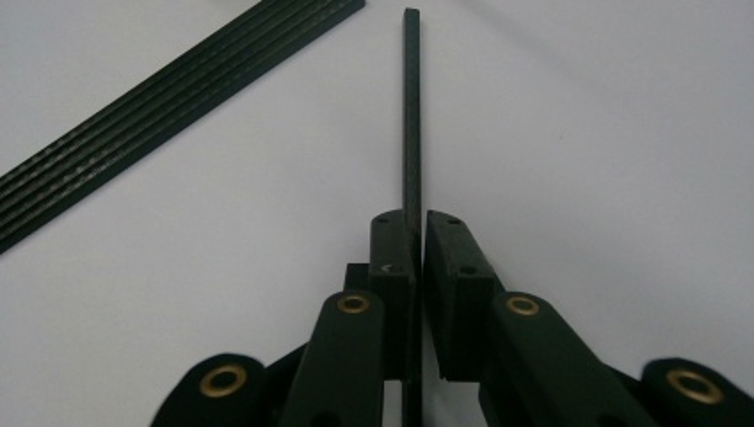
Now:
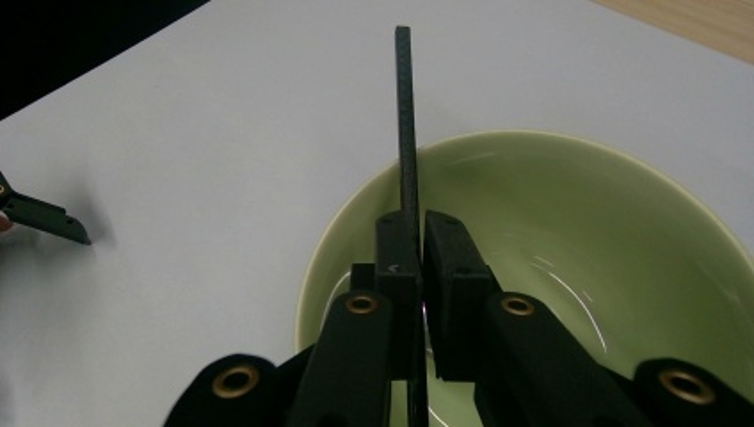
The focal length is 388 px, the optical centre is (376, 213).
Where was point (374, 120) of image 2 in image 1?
out of view
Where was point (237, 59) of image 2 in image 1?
out of view
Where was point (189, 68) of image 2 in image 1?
out of view
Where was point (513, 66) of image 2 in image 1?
out of view
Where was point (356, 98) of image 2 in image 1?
out of view
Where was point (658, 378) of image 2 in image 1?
on the gripper
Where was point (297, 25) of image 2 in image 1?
out of view
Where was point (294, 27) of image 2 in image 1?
out of view
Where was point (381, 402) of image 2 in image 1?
on the gripper
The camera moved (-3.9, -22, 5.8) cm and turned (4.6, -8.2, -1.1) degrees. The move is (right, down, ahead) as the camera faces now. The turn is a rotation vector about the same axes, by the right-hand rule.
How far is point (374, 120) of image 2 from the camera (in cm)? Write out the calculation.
Match in image 1: out of view, so can't triangulate
Estimated depth ≈ 24.3 cm
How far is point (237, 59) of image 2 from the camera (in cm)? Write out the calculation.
Match in image 1: out of view, so can't triangulate
Estimated depth ≈ 30.4 cm
